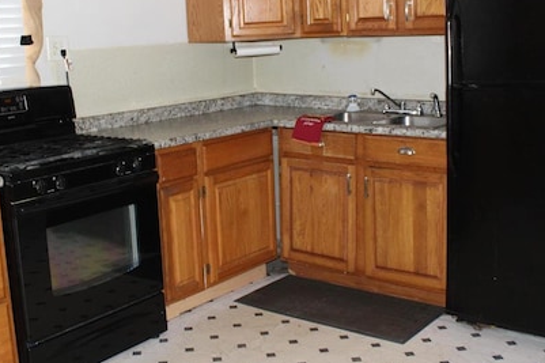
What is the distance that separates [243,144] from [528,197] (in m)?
1.52

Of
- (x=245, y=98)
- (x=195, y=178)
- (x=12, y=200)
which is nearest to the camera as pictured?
(x=12, y=200)

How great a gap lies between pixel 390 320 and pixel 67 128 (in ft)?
6.13

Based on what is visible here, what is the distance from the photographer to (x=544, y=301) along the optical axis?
330 cm

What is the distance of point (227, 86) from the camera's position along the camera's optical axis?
15.9ft

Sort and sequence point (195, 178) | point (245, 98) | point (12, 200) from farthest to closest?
point (245, 98) > point (195, 178) > point (12, 200)

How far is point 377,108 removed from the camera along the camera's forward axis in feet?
14.5

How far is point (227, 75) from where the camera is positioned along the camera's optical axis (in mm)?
4849

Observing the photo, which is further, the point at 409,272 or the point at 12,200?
the point at 409,272

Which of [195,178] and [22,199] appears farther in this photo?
[195,178]

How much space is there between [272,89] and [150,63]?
3.16 ft

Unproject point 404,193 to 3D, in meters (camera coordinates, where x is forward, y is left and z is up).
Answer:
(3.78, -0.66, -0.06)

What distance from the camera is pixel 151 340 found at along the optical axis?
360 centimetres

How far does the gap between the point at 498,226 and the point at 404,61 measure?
1305mm

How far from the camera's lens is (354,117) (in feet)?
14.4

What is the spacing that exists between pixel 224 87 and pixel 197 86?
0.24 metres

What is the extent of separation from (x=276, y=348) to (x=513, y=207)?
1236 mm

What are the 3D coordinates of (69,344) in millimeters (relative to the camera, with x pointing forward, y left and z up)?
(3221, 865, -695)

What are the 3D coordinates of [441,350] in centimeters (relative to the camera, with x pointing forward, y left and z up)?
(339, -75, -75)

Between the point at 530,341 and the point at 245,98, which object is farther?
the point at 245,98

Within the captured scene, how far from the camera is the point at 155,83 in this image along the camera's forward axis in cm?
438

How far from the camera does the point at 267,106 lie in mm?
4910

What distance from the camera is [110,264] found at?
11.1ft
